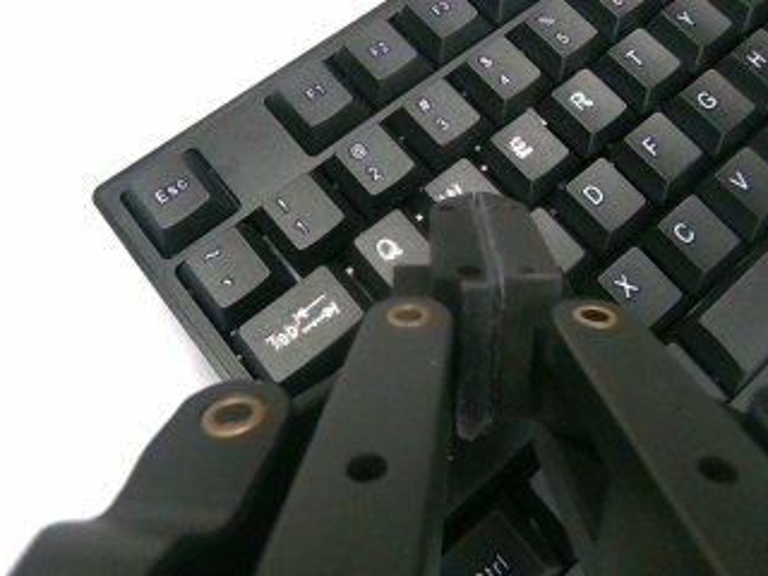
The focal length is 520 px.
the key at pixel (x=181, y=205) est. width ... 1.7 cm
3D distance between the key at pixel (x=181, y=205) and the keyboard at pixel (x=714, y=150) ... 11.7 cm
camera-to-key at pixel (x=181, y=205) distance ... 10.8 cm
